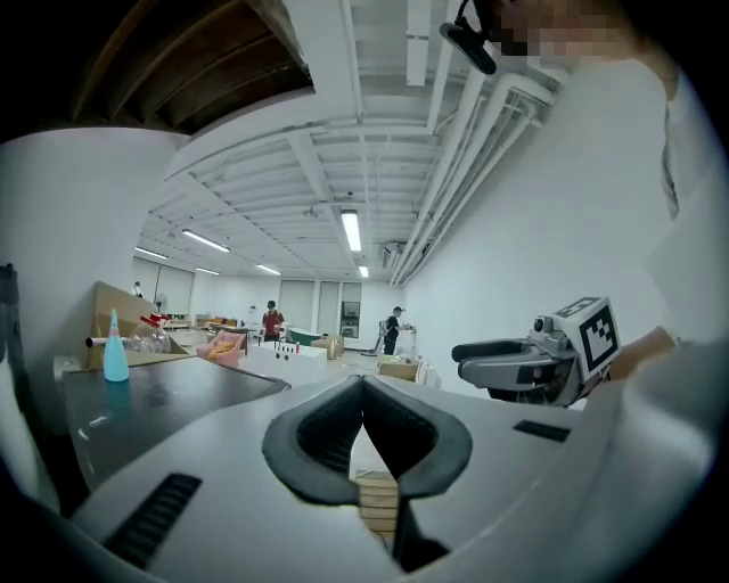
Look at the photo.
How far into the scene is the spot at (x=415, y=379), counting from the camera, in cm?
249.7

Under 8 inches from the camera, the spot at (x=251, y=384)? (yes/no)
No

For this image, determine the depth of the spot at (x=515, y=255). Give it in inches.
37.8

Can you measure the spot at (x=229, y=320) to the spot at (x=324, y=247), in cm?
357.8

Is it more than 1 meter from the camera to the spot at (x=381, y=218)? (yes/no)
Yes

